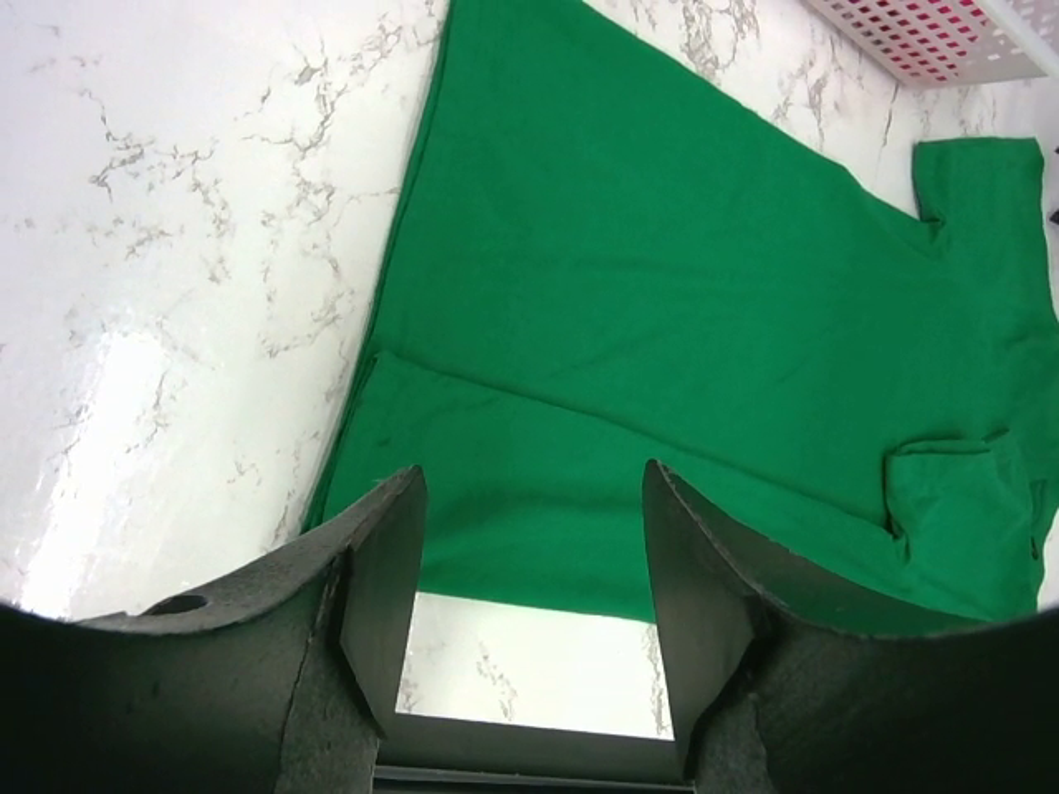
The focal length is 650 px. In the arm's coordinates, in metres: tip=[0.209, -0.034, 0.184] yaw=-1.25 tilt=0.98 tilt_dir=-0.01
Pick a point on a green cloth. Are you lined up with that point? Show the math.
Green cloth: pixel (631, 277)
Spot straight below the gripper: (376, 446)
Offset right in the picture ≈ 0.144 m
Offset up in the picture ≈ 0.093 m
Picture right, in the arm's axes = (cos(yaw), sin(yaw)) = (cos(-1.25), sin(-1.25)) = (0.315, -0.949)
Picture up, in the arm's axes = (-sin(yaw), cos(yaw)) = (0.949, 0.315)
Move = offset right × picture right + offset up × picture up = 0.144 × (0.315, -0.949) + 0.093 × (0.949, 0.315) = (0.134, -0.107) m
Goal = tip + move = (0.209, -0.034) + (0.134, -0.107) = (0.343, -0.141) m
Distance to move = √(0.134² + (-0.107)²) = 0.171 m
Lined up (within 0.02 m)? 0.171 ≥ 0.02, so no
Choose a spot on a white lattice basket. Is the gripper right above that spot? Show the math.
White lattice basket: pixel (932, 42)
Spot straight below the gripper: (376, 446)
Offset right in the picture ≈ 0.336 m
Offset up in the picture ≈ 0.251 m
Picture right, in the arm's axes = (cos(yaw), sin(yaw)) = (cos(-1.25), sin(-1.25)) = (0.315, -0.949)
Picture up, in the arm's axes = (-sin(yaw), cos(yaw)) = (0.949, 0.315)
Move = offset right × picture right + offset up × picture up = 0.336 × (0.315, -0.949) + 0.251 × (0.949, 0.315) = (0.344, -0.240) m
Goal = tip + move = (0.209, -0.034) + (0.344, -0.240) = (0.553, -0.274) m
Distance to move = √(0.344² + (-0.240)²) = 0.419 m
Lined up (within 0.02 m)? 0.419 ≥ 0.02, so no
